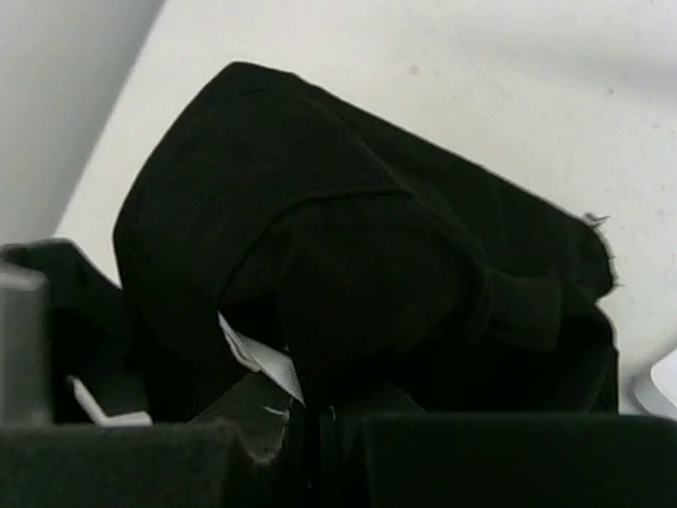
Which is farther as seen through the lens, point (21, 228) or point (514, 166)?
point (21, 228)

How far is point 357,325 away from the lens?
108 mm

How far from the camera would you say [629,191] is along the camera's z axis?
330mm

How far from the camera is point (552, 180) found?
35.1 cm

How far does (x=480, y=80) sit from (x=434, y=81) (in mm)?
32

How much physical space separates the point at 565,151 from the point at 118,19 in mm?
545

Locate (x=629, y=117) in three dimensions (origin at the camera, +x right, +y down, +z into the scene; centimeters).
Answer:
(17.0, -8.0, 34.1)

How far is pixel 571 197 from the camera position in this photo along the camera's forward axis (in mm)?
343

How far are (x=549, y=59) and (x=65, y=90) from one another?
519 millimetres

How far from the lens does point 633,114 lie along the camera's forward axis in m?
0.340

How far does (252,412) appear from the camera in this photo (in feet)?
0.274

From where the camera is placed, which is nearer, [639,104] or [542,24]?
[639,104]

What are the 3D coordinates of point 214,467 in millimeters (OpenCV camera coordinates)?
(-7, 13, 35)

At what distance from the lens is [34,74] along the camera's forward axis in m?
0.605

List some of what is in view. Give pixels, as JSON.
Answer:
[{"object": "cloth", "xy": [356, 262]}]

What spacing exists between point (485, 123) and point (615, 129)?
78 millimetres

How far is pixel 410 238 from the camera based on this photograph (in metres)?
0.118

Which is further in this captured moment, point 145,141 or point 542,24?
point 145,141
